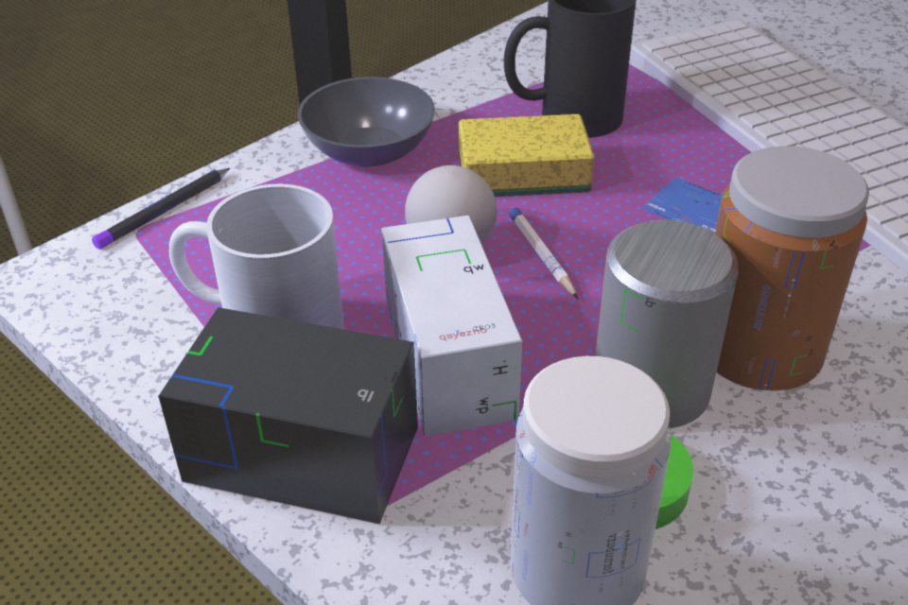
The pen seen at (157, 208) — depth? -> 80.3 cm.
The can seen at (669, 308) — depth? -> 56.8 cm.
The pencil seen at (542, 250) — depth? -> 75.8 cm.
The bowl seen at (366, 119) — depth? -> 90.2 cm.
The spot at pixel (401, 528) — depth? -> 58.1 cm.
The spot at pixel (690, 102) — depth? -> 92.8 cm.
